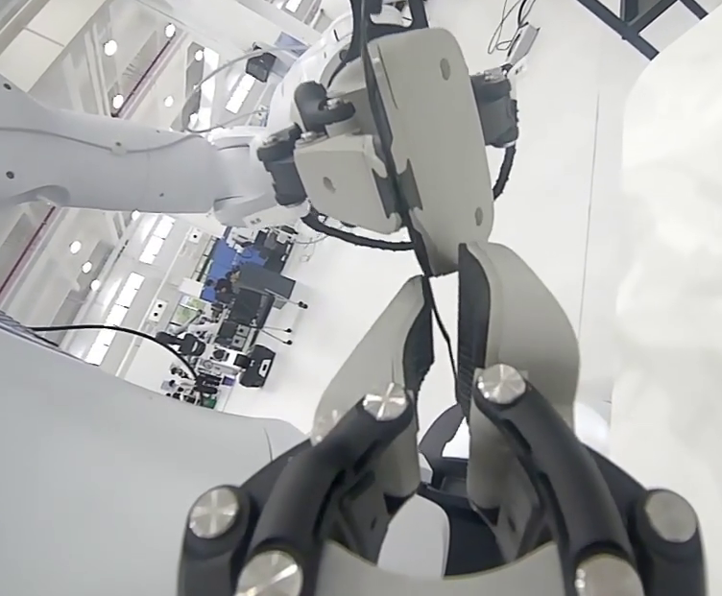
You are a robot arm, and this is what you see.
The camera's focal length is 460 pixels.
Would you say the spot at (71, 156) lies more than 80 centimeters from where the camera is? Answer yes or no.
No
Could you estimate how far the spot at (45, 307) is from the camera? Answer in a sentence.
The spot at (45, 307) sits 501.6 centimeters from the camera.
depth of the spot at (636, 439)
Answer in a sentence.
The distance from the camera to the spot at (636, 439) is 25.5 centimeters.
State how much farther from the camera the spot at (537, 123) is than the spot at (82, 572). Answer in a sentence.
The spot at (537, 123) is more remote from the camera than the spot at (82, 572) by 136.8 centimeters.
